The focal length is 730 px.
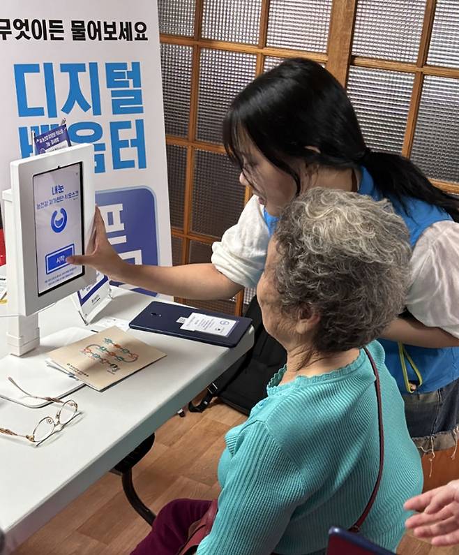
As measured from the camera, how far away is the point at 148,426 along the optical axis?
1476 mm

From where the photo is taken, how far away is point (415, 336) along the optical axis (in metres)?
1.58

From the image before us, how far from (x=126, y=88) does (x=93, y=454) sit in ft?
5.58

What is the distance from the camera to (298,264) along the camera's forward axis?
1170mm

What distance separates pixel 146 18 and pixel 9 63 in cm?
59

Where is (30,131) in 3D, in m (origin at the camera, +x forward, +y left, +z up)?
(2.46, 0.67, 0.49)

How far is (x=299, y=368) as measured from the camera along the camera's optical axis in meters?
1.26

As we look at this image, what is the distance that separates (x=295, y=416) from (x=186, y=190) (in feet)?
7.19

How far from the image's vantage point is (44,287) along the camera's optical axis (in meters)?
1.56

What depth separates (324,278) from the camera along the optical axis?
1152mm

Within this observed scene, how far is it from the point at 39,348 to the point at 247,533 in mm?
752

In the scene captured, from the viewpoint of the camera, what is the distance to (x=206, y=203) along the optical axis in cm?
322

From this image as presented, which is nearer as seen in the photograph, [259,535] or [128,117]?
[259,535]

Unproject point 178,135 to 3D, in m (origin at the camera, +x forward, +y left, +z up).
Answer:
(3.20, 0.22, 0.63)

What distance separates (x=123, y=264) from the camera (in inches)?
69.7

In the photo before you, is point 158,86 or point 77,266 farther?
point 158,86

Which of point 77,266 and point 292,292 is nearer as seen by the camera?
point 292,292

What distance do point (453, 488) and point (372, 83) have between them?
1.91 metres

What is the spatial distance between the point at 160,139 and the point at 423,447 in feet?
5.29

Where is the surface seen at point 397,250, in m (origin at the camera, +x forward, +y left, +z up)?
(1.18, -0.27, 0.04)

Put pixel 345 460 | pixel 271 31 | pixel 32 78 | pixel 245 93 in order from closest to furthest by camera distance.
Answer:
1. pixel 345 460
2. pixel 245 93
3. pixel 32 78
4. pixel 271 31

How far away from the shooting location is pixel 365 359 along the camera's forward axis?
1271 mm

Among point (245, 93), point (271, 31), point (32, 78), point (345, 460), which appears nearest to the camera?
point (345, 460)
